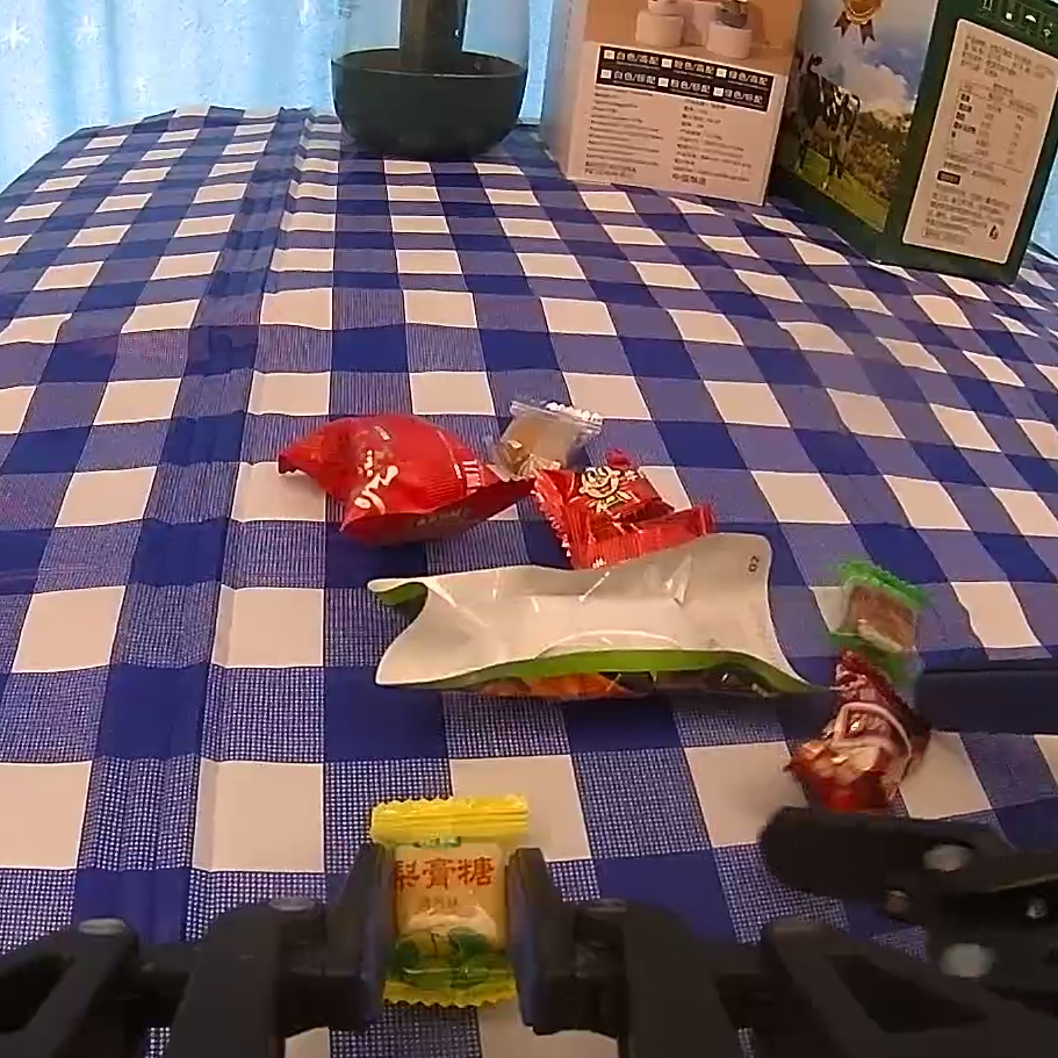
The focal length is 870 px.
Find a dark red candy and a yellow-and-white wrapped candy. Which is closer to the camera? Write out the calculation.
Dark red candy: pixel (854, 741), depth ≈ 18.9 cm
Yellow-and-white wrapped candy: pixel (450, 904), depth ≈ 13.4 cm
Compare the depths: 13.4 < 18.9
Answer: yellow-and-white wrapped candy
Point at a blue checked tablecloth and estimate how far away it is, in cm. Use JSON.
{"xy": [14, 503], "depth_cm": 24.1}
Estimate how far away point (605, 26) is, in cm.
40.2
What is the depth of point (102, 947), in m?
0.087
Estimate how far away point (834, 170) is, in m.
0.450
